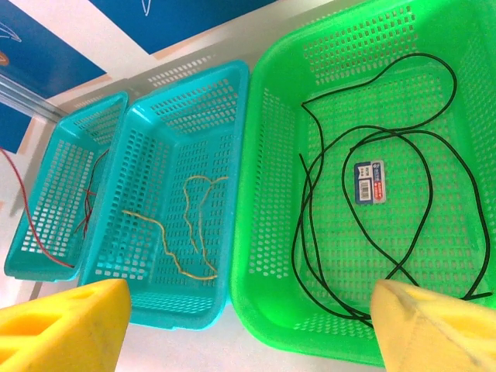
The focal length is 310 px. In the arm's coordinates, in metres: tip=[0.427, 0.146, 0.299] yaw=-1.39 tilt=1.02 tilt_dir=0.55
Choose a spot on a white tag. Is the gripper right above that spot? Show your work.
White tag: pixel (370, 182)
Going straight down, the gripper lands at: (387, 321)
Gap right in the image ≈ 0.009 m, ignoring height (the point only appears left of the landing spot because of the viewpoint)
Gap up in the image ≈ 0.154 m
Image right, in the arm's axes = (cos(yaw), sin(yaw)) = (cos(-1.39), sin(-1.39)) = (0.180, -0.984)
Image up, in the arm's axes = (-sin(yaw), cos(yaw)) = (0.984, 0.180)
Move = gap right · image right + gap up · image up = 0.009 · (0.180, -0.984) + 0.154 · (0.984, 0.180) = (0.153, 0.019) m
Goal = tip + move = (0.427, 0.146) + (0.153, 0.019) = (0.580, 0.165) m
Length of the move = √(0.153² + 0.019²) = 0.154 m
Lined up (within 0.02 m)? 0.154 ≥ 0.02, so no
